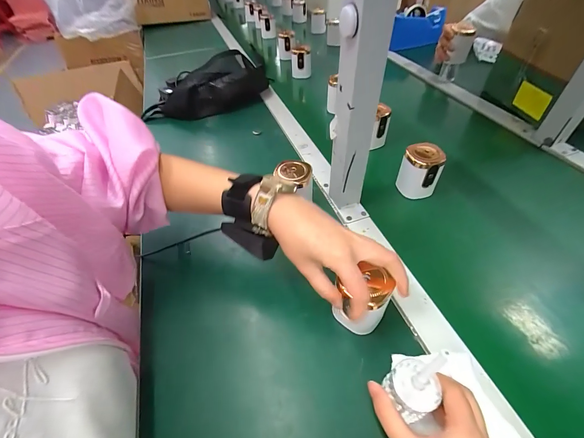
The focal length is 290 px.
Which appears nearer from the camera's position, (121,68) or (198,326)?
(198,326)

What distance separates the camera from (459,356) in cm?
29.5

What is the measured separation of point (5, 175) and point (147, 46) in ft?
4.03

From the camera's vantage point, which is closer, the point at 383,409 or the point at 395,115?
the point at 383,409

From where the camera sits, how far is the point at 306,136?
0.61 metres

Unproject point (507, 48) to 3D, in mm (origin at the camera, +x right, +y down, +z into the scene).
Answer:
(505, -401, 671)

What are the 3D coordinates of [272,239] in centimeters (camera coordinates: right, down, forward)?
(-2.1, 2.2, 30.8)

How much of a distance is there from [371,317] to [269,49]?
1.30 metres

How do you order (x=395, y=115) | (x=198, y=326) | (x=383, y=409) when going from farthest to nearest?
1. (x=395, y=115)
2. (x=198, y=326)
3. (x=383, y=409)

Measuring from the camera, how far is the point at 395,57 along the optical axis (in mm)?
858

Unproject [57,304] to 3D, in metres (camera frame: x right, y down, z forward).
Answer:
(-0.155, 0.056, 0.188)

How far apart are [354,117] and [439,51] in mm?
650

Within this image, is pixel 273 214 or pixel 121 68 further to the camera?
pixel 121 68

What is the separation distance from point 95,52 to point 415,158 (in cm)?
131.4

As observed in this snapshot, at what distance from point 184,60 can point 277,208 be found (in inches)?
42.04

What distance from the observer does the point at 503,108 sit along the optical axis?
0.68 metres

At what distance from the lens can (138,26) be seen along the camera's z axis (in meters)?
1.17

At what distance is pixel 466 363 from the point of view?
291 mm

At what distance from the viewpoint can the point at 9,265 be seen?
0.17 metres

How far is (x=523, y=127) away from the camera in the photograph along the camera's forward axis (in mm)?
616

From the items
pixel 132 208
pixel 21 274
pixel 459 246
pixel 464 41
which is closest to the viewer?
pixel 21 274

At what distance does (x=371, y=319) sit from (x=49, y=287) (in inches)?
11.41

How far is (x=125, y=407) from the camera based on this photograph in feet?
0.74
